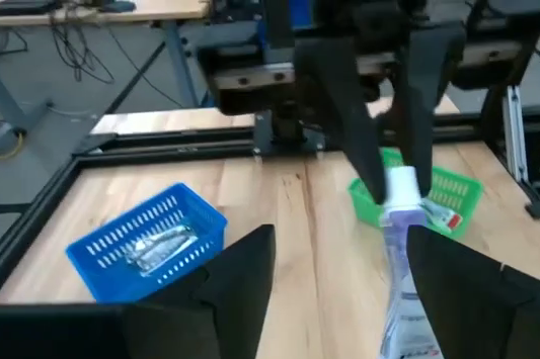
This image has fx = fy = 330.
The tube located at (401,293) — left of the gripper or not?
nope
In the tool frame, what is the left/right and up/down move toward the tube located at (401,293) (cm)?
Go 2.5 cm right and 3.1 cm down.
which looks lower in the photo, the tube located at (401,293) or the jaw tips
In the photo, the tube located at (401,293) appears lower than the jaw tips.
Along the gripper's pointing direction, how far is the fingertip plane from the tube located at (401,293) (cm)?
1.3 cm more.
